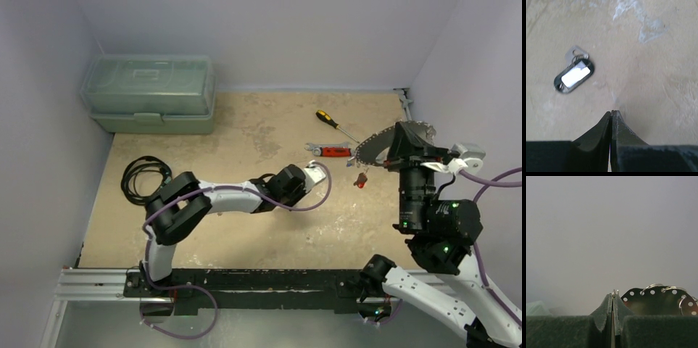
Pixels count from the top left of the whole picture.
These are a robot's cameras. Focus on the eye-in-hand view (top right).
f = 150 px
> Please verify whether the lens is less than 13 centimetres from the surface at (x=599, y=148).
Yes.
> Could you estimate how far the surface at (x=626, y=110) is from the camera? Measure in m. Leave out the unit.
0.162
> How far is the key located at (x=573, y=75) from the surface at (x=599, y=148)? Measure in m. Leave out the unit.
0.108
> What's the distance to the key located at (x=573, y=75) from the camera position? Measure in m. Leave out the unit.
0.166
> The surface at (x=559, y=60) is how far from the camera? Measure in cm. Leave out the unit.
17.2
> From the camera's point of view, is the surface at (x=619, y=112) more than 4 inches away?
Yes.
